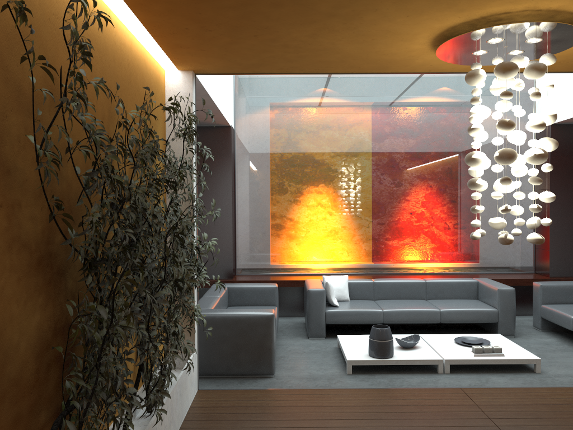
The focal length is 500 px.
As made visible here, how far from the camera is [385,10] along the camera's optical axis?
3.17m

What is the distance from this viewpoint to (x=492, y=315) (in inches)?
256

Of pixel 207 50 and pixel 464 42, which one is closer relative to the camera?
pixel 464 42

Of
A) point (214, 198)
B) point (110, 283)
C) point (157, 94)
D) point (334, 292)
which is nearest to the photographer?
point (110, 283)

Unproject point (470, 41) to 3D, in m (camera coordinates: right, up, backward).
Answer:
(1.33, 1.25, -3.57)

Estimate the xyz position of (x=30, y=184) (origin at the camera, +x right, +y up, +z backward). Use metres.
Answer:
(-1.10, 0.13, -2.13)

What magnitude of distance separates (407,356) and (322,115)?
437 cm

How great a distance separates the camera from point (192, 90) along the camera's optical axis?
455 cm

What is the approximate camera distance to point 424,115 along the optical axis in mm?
8215

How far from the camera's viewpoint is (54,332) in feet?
7.69

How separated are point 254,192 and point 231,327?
3.54 metres

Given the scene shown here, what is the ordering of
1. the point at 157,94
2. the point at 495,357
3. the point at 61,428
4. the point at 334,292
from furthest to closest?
the point at 334,292
the point at 495,357
the point at 157,94
the point at 61,428

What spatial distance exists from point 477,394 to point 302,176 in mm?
4570

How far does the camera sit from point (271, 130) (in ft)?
26.9

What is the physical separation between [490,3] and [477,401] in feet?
10.7

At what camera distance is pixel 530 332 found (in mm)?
6773

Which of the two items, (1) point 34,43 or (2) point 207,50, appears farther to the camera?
(2) point 207,50

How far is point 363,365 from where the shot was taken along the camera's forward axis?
5.43 metres

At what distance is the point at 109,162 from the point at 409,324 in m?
6.10

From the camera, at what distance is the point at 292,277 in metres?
7.92

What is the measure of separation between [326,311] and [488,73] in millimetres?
3469

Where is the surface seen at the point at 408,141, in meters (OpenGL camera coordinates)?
(2.03, 1.22, -8.22)

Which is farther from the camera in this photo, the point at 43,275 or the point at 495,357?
the point at 495,357
